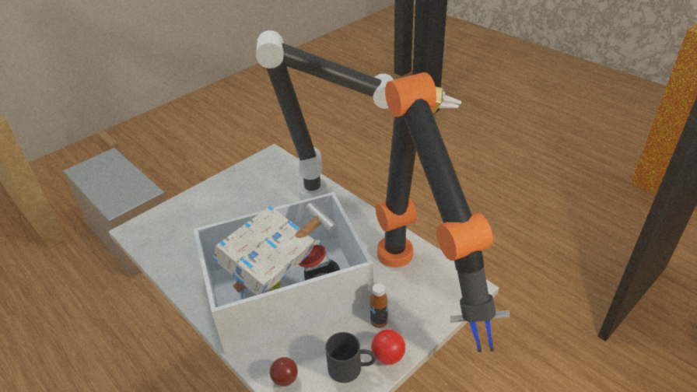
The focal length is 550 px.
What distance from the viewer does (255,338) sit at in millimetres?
1385

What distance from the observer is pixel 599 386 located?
2.098 meters

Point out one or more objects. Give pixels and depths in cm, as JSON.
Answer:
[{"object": "bowl", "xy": [313, 257], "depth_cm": 148.2}, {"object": "bottle", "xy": [379, 306], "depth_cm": 137.0}, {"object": "box", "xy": [263, 250], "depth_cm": 137.2}, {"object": "ball", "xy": [283, 372], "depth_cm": 127.0}]

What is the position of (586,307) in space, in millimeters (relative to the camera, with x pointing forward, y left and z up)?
(2379, -1023, -479)

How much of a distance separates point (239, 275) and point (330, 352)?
11.34 inches

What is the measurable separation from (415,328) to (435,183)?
0.451 m

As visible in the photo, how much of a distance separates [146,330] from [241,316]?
4.143 feet

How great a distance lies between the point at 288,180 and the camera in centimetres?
191.2

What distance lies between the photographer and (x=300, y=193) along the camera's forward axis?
5.941 ft

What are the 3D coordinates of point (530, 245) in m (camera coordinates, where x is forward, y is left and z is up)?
(2.673, -0.879, -0.238)

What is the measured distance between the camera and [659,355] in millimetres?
2189

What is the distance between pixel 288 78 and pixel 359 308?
662 mm

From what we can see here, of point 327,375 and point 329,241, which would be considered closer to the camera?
point 327,375

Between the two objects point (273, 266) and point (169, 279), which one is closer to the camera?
point (273, 266)

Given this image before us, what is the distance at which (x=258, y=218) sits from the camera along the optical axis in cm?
143.8

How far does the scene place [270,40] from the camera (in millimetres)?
1469

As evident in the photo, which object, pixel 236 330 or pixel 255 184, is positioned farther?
pixel 255 184

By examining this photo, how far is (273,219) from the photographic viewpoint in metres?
1.451
